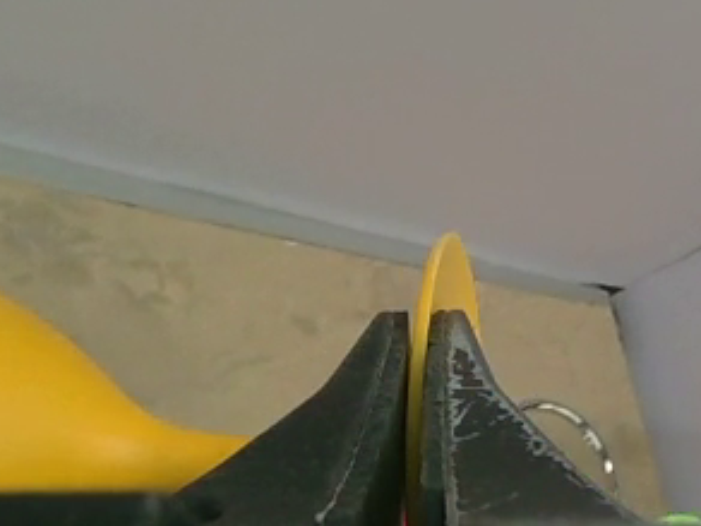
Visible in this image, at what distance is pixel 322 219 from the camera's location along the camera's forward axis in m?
0.780

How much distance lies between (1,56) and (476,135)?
33.3cm

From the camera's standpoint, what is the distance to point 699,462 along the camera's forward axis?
930 mm

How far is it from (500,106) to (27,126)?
1.061 feet

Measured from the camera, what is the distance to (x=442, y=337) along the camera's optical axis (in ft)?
0.426

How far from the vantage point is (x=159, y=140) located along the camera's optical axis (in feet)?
2.193

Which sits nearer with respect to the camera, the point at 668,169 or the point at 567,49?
the point at 567,49

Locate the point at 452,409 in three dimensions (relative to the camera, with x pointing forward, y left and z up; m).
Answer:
(0.102, -0.011, -0.016)

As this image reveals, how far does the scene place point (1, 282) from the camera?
592 mm

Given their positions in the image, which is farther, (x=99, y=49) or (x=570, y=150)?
(x=570, y=150)

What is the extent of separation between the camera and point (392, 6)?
565 millimetres

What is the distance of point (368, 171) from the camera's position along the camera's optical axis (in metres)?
0.739

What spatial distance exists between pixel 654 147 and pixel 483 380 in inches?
27.41

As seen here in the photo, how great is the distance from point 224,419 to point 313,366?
0.089 metres

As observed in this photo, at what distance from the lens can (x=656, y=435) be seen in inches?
38.36

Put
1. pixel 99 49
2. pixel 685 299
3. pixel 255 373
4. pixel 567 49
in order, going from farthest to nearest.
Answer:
pixel 685 299 > pixel 255 373 > pixel 567 49 > pixel 99 49

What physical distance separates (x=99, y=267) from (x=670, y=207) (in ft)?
1.710

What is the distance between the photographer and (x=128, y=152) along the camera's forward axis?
2.204 ft

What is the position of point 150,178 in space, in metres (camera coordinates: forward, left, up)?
(0.692, 0.142, 0.062)

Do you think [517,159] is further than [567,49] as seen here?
Yes

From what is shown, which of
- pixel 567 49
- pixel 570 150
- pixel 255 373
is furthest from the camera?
pixel 570 150

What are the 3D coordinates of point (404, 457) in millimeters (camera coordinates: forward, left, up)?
(108, -6, -22)

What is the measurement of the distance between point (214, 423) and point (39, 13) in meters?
0.279
